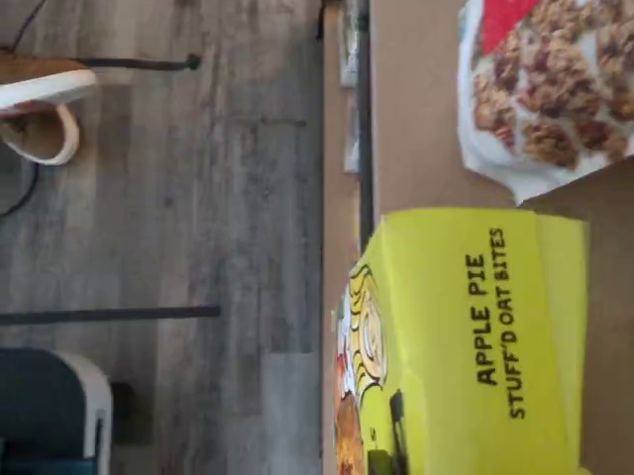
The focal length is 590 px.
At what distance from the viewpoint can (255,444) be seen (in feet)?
3.184

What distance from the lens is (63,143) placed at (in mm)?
1019

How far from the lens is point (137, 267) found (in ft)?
3.375

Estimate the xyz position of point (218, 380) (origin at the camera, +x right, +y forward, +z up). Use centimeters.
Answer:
(-17.7, 99.1, -21.9)

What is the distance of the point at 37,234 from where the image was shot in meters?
1.035

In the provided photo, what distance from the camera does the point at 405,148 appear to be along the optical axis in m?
0.319

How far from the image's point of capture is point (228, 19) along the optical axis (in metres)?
1.152

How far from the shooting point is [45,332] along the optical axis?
3.271 ft

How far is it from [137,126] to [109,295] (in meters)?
0.312

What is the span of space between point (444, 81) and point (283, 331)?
2.422 feet

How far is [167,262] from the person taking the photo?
1.033m

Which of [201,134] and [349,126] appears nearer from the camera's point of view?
[349,126]

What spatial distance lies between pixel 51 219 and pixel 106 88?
26.2 cm

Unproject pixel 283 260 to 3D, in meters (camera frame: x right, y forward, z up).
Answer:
(-0.073, 1.045, -0.022)

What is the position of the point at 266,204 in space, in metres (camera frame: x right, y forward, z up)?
(-0.105, 1.067, 0.079)

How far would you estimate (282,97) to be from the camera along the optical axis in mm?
1118

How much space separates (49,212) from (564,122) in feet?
3.234

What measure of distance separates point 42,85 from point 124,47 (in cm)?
26.9

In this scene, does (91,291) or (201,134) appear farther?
(201,134)

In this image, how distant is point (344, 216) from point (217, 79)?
372 millimetres
